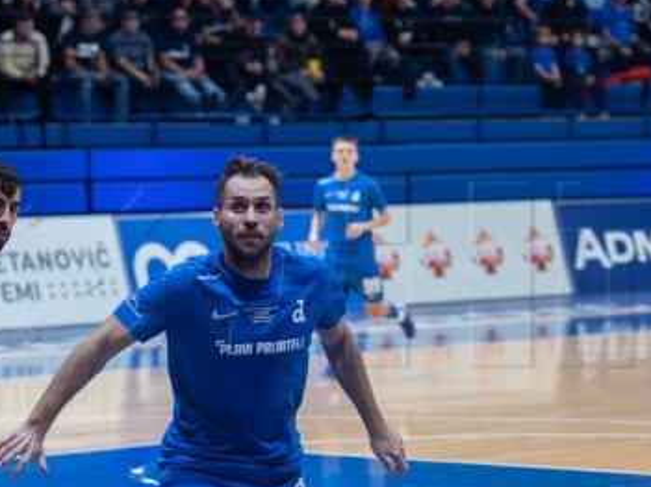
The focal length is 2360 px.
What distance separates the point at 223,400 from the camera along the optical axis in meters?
7.80

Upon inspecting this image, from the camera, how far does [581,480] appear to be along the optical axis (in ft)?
45.6

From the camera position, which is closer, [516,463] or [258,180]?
[258,180]

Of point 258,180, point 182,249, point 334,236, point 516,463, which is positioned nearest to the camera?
point 258,180

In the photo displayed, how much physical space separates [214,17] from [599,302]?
226 inches

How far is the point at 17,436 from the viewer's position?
7.46m

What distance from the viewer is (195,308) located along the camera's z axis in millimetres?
7738

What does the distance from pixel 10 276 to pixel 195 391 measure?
1760cm

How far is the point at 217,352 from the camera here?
776 cm

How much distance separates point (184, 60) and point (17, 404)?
9912 mm

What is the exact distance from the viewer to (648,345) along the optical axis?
75.2 feet

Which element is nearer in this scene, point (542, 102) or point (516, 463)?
point (516, 463)

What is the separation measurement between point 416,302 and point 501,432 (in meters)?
11.7

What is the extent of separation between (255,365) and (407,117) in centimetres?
2228

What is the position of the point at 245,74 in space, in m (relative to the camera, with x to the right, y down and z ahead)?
(-0.95, -2.02, 28.37)

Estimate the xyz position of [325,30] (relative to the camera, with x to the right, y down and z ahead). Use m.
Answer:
(0.00, -2.61, 29.04)

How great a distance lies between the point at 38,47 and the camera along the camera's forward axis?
26.6m

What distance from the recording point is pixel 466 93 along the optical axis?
30334 millimetres

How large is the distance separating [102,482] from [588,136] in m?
17.4

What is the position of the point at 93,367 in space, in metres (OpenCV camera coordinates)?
(-0.75, 0.40, 7.68)

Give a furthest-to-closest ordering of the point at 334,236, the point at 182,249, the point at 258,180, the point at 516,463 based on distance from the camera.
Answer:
the point at 182,249
the point at 334,236
the point at 516,463
the point at 258,180

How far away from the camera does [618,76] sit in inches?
1248

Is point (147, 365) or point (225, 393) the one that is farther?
point (147, 365)
